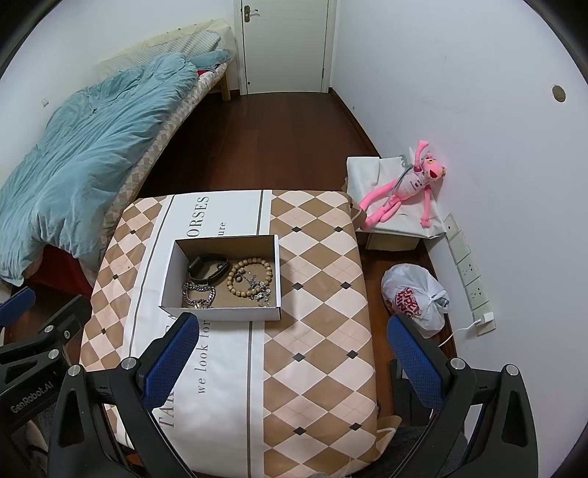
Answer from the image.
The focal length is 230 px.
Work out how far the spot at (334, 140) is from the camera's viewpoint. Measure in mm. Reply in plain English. Approximately 1449 mm.
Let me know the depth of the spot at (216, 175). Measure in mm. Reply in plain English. Estimated at 1218 mm.
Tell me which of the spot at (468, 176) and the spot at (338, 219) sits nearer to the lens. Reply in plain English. the spot at (338, 219)
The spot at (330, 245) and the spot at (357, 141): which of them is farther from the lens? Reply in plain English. The farther one is the spot at (357, 141).
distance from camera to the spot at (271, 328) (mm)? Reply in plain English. Maybe 343 mm.
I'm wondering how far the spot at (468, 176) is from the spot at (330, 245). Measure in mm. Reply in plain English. Straight line: 568 mm.
